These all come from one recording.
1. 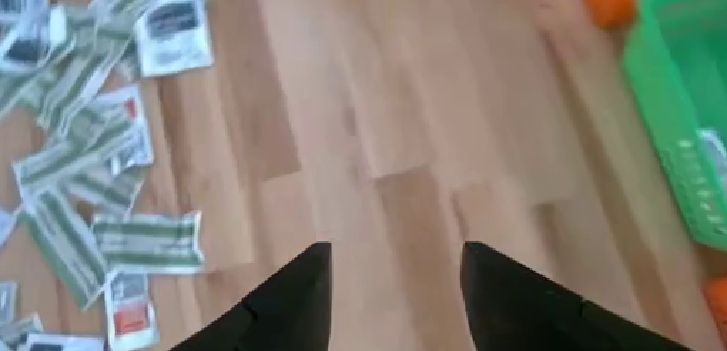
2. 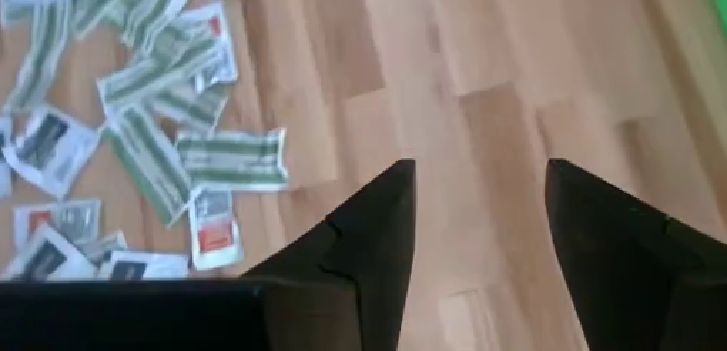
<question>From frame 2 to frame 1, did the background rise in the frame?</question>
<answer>no</answer>
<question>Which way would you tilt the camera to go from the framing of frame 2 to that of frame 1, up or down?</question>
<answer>up</answer>
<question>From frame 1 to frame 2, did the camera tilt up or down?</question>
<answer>down</answer>
